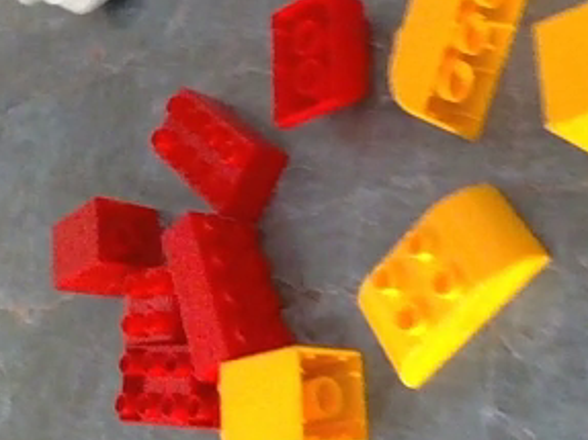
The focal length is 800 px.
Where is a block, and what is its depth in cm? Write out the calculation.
Position in the image: (468, 258)
Edges: (380, 341), (512, 213)
Span in the image = √((512 − 380)² + (341 − 213)²) = 184 px
True span ≈ 5.8 cm
Depth = focal length × true span / span in the image = 800 × 5.8 / 184 = 25.2 cm
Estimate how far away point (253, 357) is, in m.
0.269
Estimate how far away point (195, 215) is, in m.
0.306
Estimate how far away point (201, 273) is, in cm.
29.3
